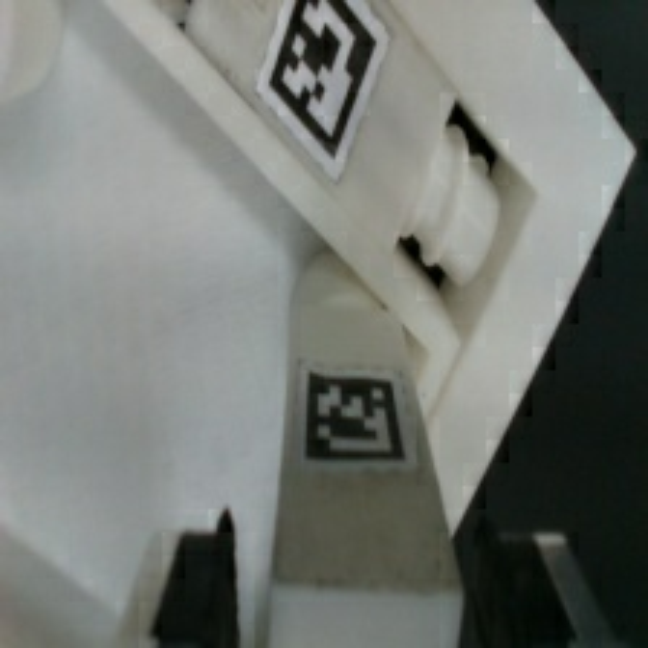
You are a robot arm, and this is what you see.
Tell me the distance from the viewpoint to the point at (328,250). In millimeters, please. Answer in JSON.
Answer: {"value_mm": 147}
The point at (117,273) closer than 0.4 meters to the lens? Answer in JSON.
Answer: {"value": true}
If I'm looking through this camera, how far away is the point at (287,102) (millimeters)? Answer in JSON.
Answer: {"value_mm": 116}
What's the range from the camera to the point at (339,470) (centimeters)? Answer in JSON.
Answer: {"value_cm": 8.1}
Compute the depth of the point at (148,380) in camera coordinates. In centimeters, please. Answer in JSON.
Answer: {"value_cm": 15.6}
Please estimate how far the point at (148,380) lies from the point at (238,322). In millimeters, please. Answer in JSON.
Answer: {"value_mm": 33}
